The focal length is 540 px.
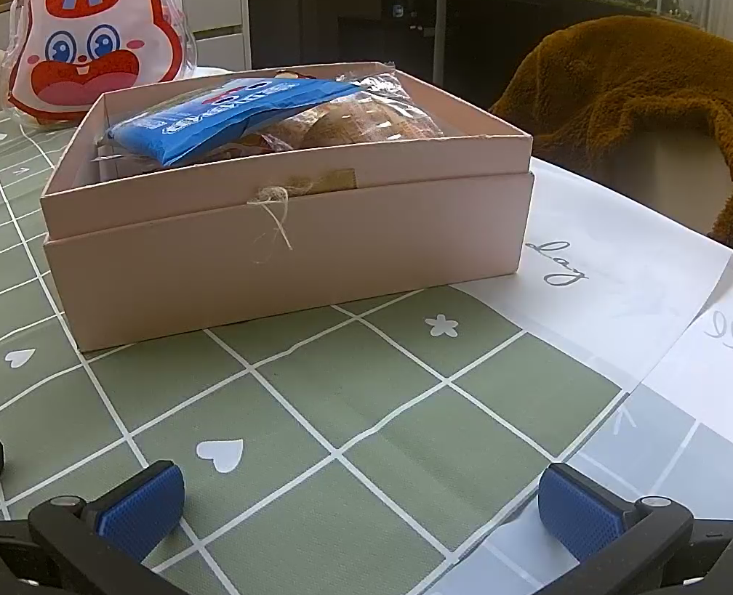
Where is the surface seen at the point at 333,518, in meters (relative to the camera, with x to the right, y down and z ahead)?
(-0.009, 0.062, 0.144)

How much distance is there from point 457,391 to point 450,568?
6.9 cm

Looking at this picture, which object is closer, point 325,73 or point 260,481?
point 260,481

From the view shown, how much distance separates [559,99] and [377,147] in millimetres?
558

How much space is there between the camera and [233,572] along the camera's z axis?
12.8cm

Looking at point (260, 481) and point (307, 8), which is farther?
point (307, 8)

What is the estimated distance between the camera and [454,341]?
0.209 meters

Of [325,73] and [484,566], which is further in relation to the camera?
[325,73]

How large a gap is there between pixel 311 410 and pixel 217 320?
0.203 ft

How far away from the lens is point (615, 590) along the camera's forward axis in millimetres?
59

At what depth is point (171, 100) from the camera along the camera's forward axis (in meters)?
0.321

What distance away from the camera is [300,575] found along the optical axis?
0.420 feet

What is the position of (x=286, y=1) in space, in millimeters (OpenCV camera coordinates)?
(-443, -1700, 2751)

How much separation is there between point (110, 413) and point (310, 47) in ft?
9.448

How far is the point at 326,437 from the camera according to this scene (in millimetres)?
168

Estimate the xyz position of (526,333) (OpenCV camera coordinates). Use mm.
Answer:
(65, 14, 216)

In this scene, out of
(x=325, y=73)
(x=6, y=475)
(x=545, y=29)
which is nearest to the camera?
(x=6, y=475)

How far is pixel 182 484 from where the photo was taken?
13.7 cm

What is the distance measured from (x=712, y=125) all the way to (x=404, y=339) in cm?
49.1

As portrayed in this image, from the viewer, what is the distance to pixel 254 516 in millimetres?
143

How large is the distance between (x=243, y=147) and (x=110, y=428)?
0.123 meters

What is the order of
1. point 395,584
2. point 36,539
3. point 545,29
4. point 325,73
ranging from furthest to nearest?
point 545,29 > point 325,73 > point 395,584 > point 36,539

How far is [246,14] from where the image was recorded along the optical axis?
137.4 cm
